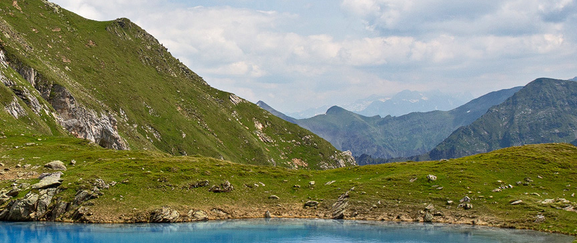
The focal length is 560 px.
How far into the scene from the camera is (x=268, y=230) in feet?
220

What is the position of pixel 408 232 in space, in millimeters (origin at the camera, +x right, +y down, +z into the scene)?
(13536, 13240, 69660)

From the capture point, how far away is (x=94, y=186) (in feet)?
237

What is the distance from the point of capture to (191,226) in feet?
223

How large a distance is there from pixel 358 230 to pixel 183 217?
21.8 m

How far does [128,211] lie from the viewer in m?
69.5

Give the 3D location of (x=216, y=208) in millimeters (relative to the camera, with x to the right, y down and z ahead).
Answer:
(-10228, 11919, 76201)

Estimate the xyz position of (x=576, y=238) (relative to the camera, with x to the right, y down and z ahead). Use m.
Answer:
(29.14, 12.58, 65.19)

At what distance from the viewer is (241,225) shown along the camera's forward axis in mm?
69828

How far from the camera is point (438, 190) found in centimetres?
8527

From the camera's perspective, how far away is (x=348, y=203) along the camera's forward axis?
8141 cm

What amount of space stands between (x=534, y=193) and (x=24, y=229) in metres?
68.1

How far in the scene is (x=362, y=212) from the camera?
79841 mm

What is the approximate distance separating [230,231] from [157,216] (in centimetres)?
1056

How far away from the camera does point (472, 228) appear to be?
74428 millimetres

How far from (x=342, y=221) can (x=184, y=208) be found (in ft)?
69.0

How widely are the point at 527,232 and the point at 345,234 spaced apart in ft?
69.6
